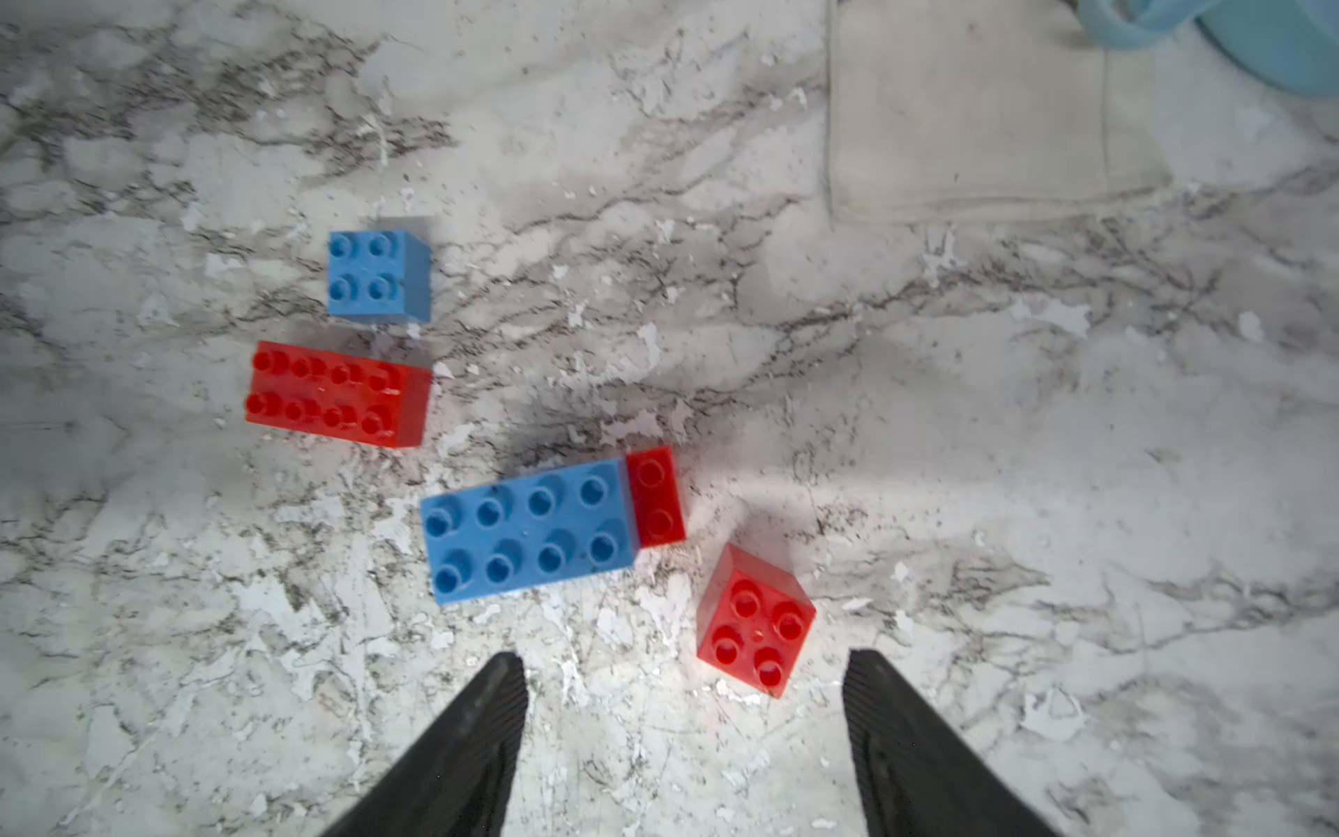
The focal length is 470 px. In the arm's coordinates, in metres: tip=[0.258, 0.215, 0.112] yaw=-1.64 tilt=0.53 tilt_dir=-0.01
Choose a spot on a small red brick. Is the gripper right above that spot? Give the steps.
Small red brick: at (752, 619)
Going straight down, the gripper lands at: (685, 560)
Gap right in the picture ≈ 0.024 m
Gap up in the picture ≈ -0.008 m
Picture right, in the arm's axes = (cos(yaw), sin(yaw)) = (cos(-1.64), sin(-1.64)) = (-0.069, -0.998)
Picture up, in the arm's axes = (-sin(yaw), cos(yaw)) = (0.998, -0.069)
Move = gap right × picture right + gap up × picture up = 0.024 × (-0.069, -0.998) + (-0.008) × (0.998, -0.069) = (-0.010, -0.023) m
Target = tip + move = (0.258, 0.215) + (-0.010, -0.023) = (0.248, 0.192) m
Length of the move = √((-0.010)² + (-0.023)²) = 0.025 m
Lined up (within 0.02 m)? 0.025 ≥ 0.02, so no
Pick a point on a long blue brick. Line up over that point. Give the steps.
Long blue brick: at (529, 529)
Going straight down, the gripper lands at: (685, 560)
Gap right in the picture ≈ -0.048 m
Gap up in the picture ≈ 0.021 m
Picture right, in the arm's axes = (cos(yaw), sin(yaw)) = (cos(-1.64), sin(-1.64)) = (-0.069, -0.998)
Picture up, in the arm's axes = (-sin(yaw), cos(yaw)) = (0.998, -0.069)
Move = gap right × picture right + gap up × picture up = -0.048 × (-0.069, -0.998) + 0.021 × (0.998, -0.069) = (0.024, 0.046) m
Target = tip + move = (0.258, 0.215) + (0.024, 0.046) = (0.282, 0.261) m
Length of the move = √(0.024² + 0.046²) = 0.052 m
Already lined up (within 0.02 m)? 0.052 ≥ 0.02, so no
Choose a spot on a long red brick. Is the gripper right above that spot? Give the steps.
Long red brick: at (333, 396)
Going straight down, the gripper lands at: (685, 560)
Gap right in the picture ≈ -0.143 m
Gap up in the picture ≈ 0.064 m
Picture right, in the arm's axes = (cos(yaw), sin(yaw)) = (cos(-1.64), sin(-1.64)) = (-0.069, -0.998)
Picture up, in the arm's axes = (-sin(yaw), cos(yaw)) = (0.998, -0.069)
Move = gap right × picture right + gap up × picture up = -0.143 × (-0.069, -0.998) + 0.064 × (0.998, -0.069) = (0.074, 0.138) m
Target = tip + move = (0.258, 0.215) + (0.074, 0.138) = (0.332, 0.353) m
Length of the move = √(0.074² + 0.138²) = 0.157 m
Lined up (within 0.02 m)? 0.157 ≥ 0.02, so no
